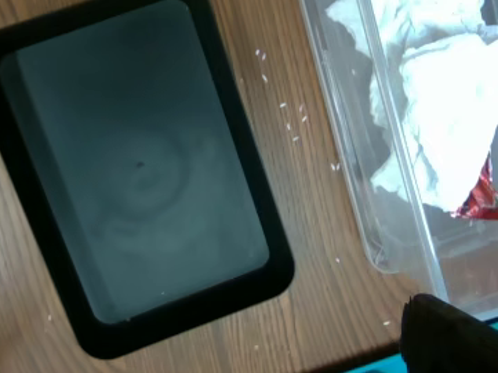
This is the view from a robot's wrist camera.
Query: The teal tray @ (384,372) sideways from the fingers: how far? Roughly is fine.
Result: 0.19 meters to the right.
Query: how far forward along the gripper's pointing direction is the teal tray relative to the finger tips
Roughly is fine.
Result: Roughly 0.22 meters.
